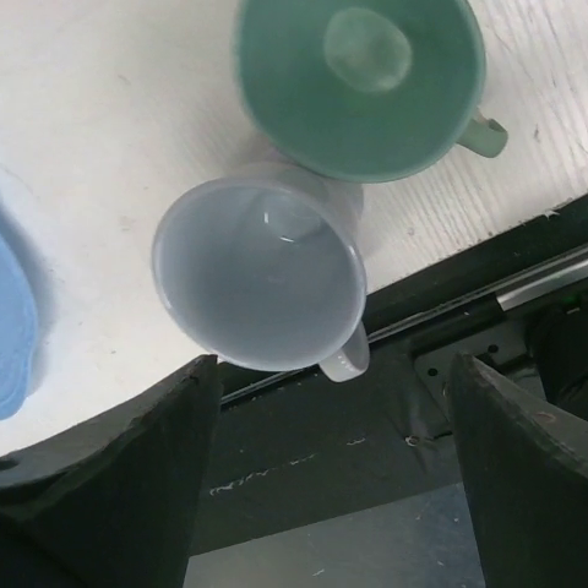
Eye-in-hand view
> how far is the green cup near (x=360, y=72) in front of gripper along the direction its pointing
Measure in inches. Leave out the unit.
6.3
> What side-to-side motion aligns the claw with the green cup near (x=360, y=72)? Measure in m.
right by 0.012
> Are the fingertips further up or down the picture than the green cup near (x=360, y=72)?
down
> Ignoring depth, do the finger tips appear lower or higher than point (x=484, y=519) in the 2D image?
higher
